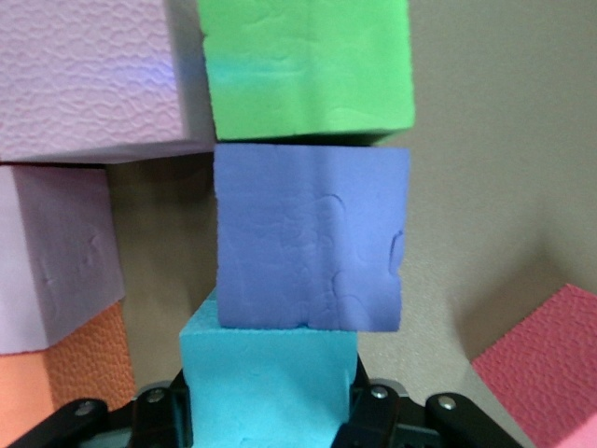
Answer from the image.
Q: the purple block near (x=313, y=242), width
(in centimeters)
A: Best guess: 5.7 cm.
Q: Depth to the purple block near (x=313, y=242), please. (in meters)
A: Roughly 0.110 m from the viewpoint.
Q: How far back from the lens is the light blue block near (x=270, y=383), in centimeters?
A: The depth is 11.8 cm.
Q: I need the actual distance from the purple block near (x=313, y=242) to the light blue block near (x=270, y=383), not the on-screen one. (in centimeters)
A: 4.9 cm or so.
